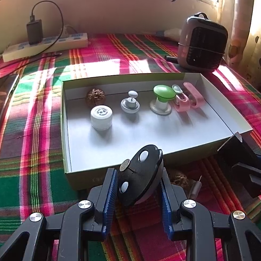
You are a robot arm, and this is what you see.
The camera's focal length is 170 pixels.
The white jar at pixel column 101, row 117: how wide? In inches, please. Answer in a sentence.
To grasp the white jar at pixel column 101, row 117, the gripper must open about 1 inch.
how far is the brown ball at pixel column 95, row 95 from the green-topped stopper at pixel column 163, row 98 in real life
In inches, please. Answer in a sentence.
The distance separating the green-topped stopper at pixel column 163, row 98 and the brown ball at pixel column 95, row 95 is roughly 4 inches.
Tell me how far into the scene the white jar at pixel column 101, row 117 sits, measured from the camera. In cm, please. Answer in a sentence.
The white jar at pixel column 101, row 117 sits 19 centimeters from the camera.
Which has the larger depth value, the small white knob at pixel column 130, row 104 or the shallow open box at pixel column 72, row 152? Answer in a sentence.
When the small white knob at pixel column 130, row 104 and the shallow open box at pixel column 72, row 152 are compared by camera distance, the farther is the small white knob.
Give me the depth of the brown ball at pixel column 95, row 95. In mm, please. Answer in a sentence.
The distance between the lens and the brown ball at pixel column 95, row 95 is 214 millimeters.
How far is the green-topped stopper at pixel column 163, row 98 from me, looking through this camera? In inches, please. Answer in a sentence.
The green-topped stopper at pixel column 163, row 98 sits 9 inches from the camera.
